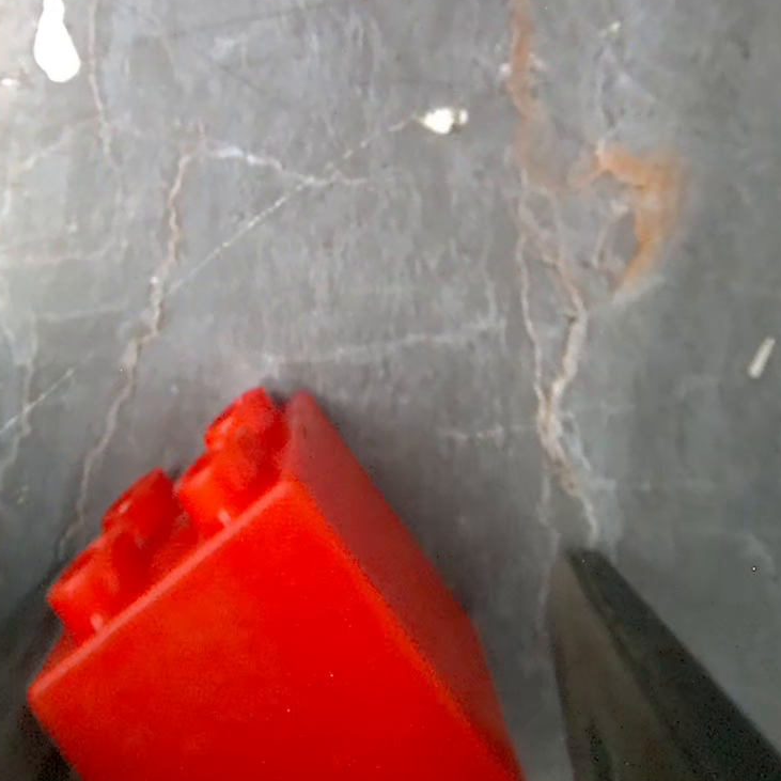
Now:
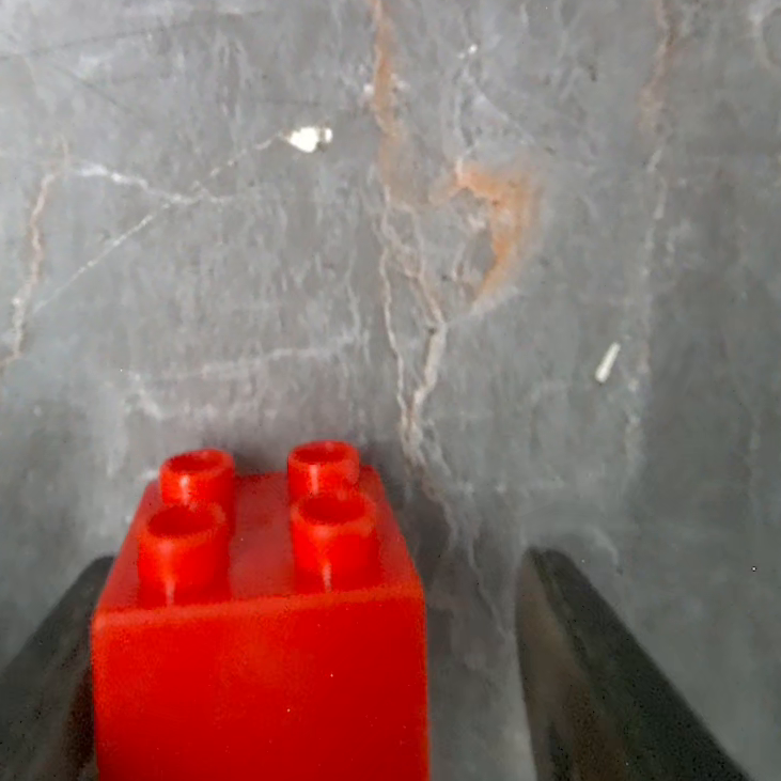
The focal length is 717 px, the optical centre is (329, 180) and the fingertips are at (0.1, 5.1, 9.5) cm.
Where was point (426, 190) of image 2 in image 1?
[565, 173]
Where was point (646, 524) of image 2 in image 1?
out of view
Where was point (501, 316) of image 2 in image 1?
[645, 306]
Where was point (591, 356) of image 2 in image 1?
[743, 350]
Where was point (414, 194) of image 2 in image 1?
[552, 178]
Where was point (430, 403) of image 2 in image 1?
[569, 394]
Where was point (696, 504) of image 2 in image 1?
out of view
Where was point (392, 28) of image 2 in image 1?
[530, 6]
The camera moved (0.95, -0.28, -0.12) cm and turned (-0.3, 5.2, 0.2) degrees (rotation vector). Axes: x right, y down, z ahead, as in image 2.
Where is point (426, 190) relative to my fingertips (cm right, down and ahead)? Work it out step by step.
Match in image 1: (565, 173)
Lens distortion: small
With the camera's turn undone = (565, 173) rotated by (0.3, -5.2, -0.2) degrees = (495, 169)
Parallax in x = 495 − 426 = 69 px
Pixels from centre = 495 − 329 = 166 px
Depth = (focal length × move right − pixels from centre × move ahead) / parallax = (717 × 0.95 − 166 × (-0.12)) / 69 = (681.15 − (-19.92)) / 69 = 701.07 / 69 = 10.2 cm
Right of the camera = (x − centre x) × depth / focal length = (426 − 329) × 10.2 / 717 = 1.4 cm
Down from the camera = (y − centre y) × depth / focal length = (190 − 180) × 10.2 / 717 = 0.1 cm
From the fingertips = (right, down, depth) − fingertips = (1.4, 0.1, 10.2) − (0.1, 5.1, 9.5) = (1.3, -5.0, 0.7) cm
Between the fingers? no
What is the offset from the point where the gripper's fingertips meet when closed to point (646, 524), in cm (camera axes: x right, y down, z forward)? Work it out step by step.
Match in image 1: out of view, so can't triangulate
Depth by eye ≈ 10.4 cm
Right of the camera ≈ 4.6 cm
Down from the camera ≈ 4.7 cm
From the fingertips = (right, down, depth) − fingertips = (4.6, 4.7, 10.4) − (0.1, 5.1, 9.5) = (4.5, -0.4, 0.9) cm
Between the fingers? maybe
